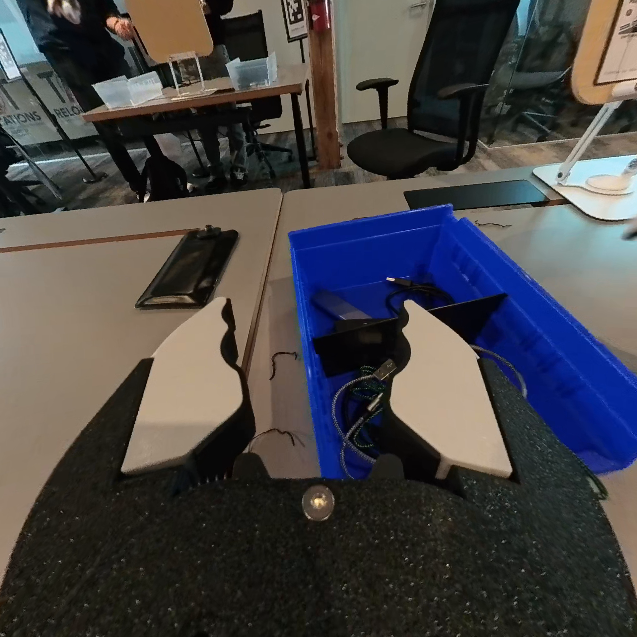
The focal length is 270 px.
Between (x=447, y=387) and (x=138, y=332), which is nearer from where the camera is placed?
(x=447, y=387)

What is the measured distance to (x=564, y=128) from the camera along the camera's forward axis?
2.498 meters

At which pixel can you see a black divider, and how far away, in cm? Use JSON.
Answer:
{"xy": [458, 317], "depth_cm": 27.4}

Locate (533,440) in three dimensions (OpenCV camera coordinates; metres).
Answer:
(0.051, 0.029, 0.063)

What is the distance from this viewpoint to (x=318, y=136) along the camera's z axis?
2248 millimetres

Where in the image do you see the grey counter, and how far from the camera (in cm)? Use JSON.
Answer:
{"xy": [86, 327], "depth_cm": 39.7}

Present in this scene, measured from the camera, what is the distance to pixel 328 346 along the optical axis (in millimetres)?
260

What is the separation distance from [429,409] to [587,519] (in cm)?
3.2

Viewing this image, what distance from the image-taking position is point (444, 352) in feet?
0.294

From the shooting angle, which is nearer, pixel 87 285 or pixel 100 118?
pixel 87 285

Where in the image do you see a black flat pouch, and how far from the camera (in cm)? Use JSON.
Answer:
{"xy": [187, 275], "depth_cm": 42.7}

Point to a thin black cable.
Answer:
(417, 293)

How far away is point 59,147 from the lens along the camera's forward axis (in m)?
3.720

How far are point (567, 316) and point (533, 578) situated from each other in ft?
0.789

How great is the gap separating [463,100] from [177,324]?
143.6 centimetres

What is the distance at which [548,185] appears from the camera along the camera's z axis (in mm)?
534

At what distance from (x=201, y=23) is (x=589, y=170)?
5.567ft

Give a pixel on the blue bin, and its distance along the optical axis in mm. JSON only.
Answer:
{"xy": [551, 344], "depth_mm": 223}

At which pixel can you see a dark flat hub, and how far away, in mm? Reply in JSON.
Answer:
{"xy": [341, 308], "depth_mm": 361}

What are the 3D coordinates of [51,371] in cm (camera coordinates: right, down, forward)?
(-35.0, 6.9, 35.0)

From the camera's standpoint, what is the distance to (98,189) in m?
2.793

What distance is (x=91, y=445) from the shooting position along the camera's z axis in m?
0.061
